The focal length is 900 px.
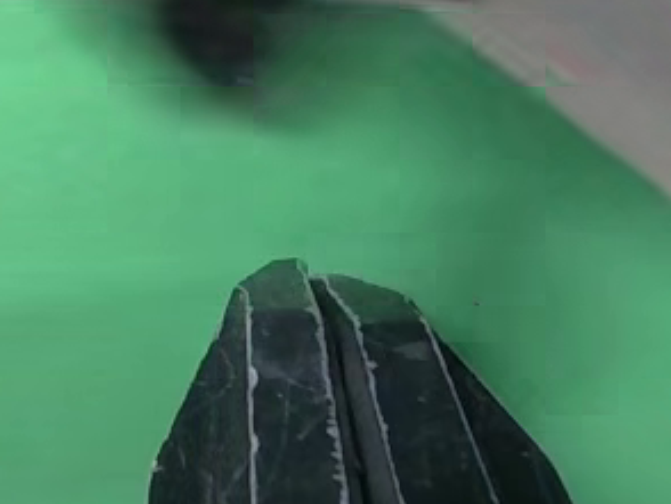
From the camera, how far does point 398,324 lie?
0.082 metres

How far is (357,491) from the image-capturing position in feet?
0.216

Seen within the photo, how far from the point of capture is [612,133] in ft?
0.392

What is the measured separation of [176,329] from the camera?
98 millimetres

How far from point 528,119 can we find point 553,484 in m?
0.063

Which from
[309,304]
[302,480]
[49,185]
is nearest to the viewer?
[302,480]

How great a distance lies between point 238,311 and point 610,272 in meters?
0.049

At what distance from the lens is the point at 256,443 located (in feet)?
0.219

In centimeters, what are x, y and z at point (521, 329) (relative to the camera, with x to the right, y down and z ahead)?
(2.1, 0.9, 10.3)

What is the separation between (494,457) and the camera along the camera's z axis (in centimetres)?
7.0

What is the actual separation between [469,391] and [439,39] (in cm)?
6.4

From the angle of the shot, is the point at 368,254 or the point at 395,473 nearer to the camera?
the point at 395,473

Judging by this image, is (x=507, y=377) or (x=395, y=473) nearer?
(x=395, y=473)

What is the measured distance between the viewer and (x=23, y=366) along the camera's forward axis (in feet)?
0.309

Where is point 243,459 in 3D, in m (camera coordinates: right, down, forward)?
(-0.007, 0.015, 0.066)

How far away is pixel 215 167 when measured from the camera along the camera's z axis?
0.111m

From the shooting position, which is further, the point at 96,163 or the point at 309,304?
the point at 96,163

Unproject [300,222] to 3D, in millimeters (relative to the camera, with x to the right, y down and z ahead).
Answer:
(-4, -4, 107)

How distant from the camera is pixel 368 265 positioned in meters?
0.105

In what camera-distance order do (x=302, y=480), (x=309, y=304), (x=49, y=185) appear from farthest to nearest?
1. (x=49, y=185)
2. (x=309, y=304)
3. (x=302, y=480)

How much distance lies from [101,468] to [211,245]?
0.094ft
